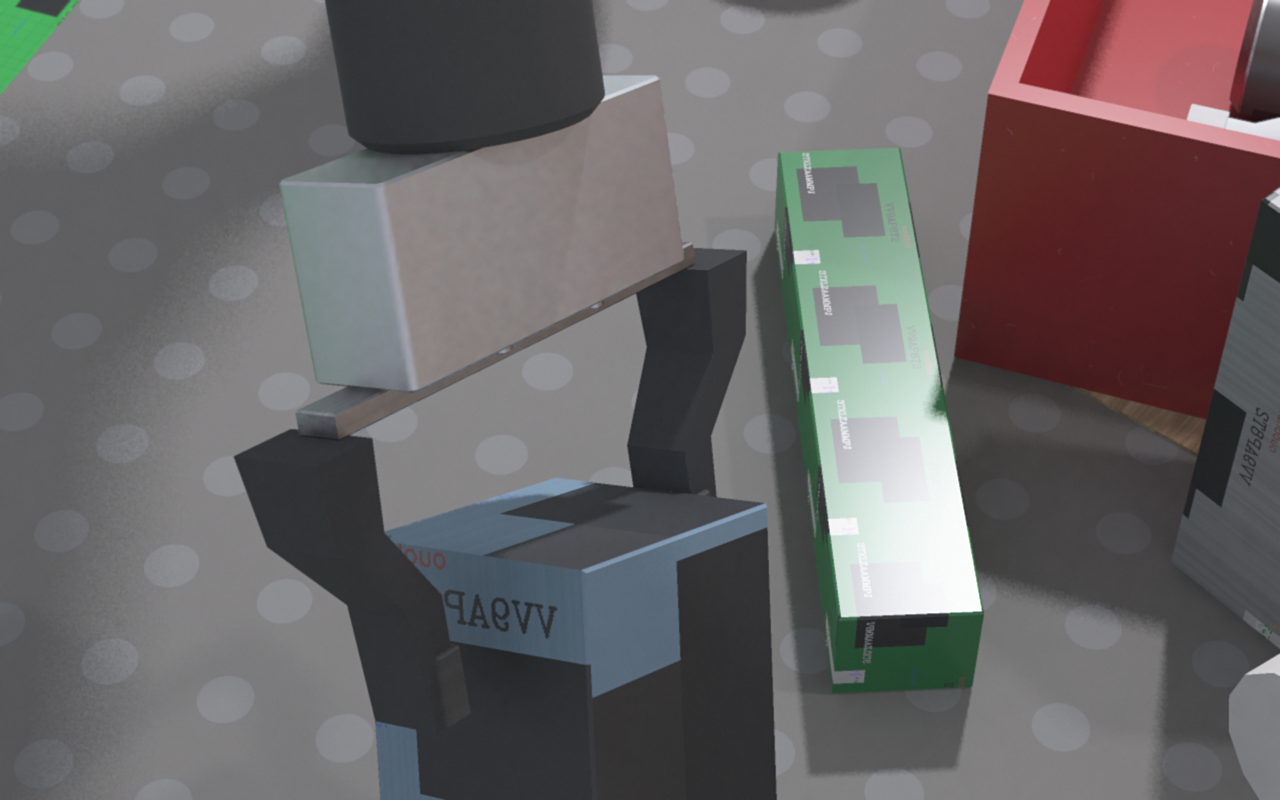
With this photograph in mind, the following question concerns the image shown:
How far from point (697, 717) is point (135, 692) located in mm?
248

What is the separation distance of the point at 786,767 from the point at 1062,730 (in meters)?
0.09

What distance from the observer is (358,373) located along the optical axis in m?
0.53

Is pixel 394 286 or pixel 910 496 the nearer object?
pixel 394 286

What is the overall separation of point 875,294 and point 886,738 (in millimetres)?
156

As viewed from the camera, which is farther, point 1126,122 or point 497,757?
point 1126,122

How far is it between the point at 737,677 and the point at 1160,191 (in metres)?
0.26

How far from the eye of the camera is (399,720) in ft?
1.80

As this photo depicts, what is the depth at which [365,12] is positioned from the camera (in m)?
0.52

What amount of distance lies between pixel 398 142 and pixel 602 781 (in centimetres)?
14.9

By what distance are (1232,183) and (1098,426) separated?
11.1 centimetres

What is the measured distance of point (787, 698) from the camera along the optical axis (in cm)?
75.8

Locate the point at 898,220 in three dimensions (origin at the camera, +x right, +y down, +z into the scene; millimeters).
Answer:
(89, -62, 843)

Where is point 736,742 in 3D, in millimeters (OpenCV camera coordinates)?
(23, 83, 594)

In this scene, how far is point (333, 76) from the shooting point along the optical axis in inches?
37.57

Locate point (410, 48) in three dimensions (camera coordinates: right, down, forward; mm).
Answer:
(-48, -74, 519)

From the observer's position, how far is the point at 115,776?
0.74 metres

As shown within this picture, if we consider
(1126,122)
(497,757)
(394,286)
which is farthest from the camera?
(1126,122)

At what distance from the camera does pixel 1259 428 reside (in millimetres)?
720

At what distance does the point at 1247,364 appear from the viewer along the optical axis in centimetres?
71.0

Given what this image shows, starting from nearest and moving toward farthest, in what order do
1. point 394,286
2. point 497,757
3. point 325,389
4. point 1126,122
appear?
point 394,286 < point 497,757 < point 1126,122 < point 325,389

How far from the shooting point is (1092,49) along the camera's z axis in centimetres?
95.5
